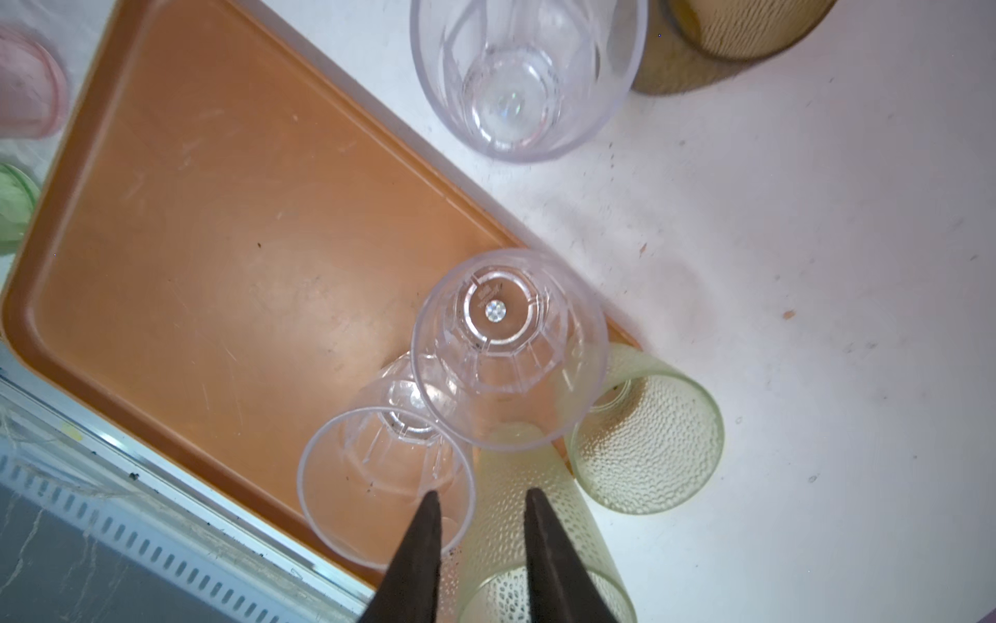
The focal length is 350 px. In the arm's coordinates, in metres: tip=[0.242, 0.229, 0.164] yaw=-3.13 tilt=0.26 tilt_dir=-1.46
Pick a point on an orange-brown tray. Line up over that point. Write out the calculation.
Orange-brown tray: at (247, 236)
Going straight down, the gripper lands at: (480, 344)
Offset right in the picture ≈ -0.150 m
Offset up in the picture ≈ 0.067 m
Picture right, in the arm's axes = (cos(yaw), sin(yaw)) = (cos(-3.13), sin(-3.13)) = (-1.000, -0.012)
Picture up, in the arm's axes = (-sin(yaw), cos(yaw)) = (0.012, -1.000)
Move = offset right * picture right + offset up * picture up = -0.150 * (-1.000, -0.012) + 0.067 * (0.012, -1.000) = (0.151, -0.065) m
New position = tip + move = (0.242, 0.229) + (0.151, -0.065) = (0.393, 0.164) m
Length of the move = sqrt(0.151^2 + (-0.065)^2) = 0.164 m
Lined up before moving (within 0.02 m)? 0.164 >= 0.02, so no
